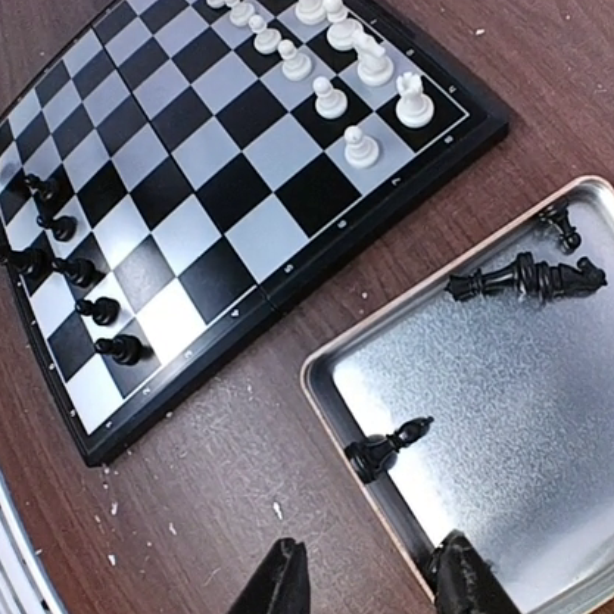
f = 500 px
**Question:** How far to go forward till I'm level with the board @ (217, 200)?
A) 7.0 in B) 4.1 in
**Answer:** A)

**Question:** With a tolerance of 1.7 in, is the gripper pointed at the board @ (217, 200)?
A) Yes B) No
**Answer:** B)

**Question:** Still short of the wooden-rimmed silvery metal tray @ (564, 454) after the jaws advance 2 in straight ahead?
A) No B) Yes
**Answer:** B)

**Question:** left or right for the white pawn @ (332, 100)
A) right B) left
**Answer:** B)

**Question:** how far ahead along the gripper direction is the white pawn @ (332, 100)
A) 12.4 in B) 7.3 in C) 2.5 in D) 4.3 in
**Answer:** B)

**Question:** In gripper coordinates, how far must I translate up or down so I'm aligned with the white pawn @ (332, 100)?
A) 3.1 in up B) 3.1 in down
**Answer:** A)

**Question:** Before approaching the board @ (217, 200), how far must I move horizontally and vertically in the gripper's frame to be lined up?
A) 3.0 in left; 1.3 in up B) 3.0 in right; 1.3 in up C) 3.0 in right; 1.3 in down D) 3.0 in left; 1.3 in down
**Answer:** A)

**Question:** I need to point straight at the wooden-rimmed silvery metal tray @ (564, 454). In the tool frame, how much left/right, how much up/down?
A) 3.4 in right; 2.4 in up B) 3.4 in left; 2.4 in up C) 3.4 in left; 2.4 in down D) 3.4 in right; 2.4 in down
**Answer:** D)

